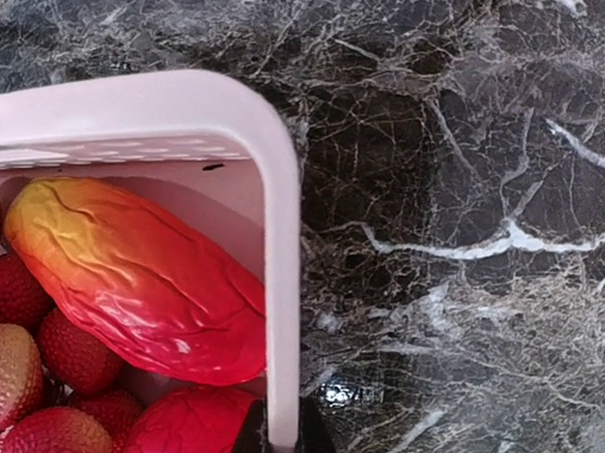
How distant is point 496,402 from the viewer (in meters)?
0.157

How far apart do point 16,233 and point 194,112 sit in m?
0.094

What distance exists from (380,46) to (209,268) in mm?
97

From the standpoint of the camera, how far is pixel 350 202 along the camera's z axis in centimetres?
14.7

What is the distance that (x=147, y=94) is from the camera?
0.065 meters

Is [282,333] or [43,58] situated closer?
[282,333]

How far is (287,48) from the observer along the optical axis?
139 millimetres

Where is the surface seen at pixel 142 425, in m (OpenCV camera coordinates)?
(-0.052, 0.066, 0.117)

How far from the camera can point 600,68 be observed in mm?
130

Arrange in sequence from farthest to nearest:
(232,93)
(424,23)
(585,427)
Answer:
(585,427) > (424,23) > (232,93)

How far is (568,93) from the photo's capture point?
0.133m

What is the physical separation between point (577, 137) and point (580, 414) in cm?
13.3

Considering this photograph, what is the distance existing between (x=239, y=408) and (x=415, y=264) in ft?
0.265

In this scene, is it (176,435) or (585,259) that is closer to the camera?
(176,435)

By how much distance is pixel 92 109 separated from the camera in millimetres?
65

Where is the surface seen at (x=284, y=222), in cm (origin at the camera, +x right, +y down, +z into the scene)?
(-0.3, -0.1, 6.7)

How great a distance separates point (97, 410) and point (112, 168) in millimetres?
90

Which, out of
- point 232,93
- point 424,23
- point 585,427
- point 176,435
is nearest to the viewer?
point 232,93

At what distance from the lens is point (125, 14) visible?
140mm

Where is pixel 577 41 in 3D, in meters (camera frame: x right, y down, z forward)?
(0.113, -0.074, 0.129)

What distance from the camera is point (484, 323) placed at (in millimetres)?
151

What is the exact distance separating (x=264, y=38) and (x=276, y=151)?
3.64 inches

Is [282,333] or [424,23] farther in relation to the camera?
[424,23]
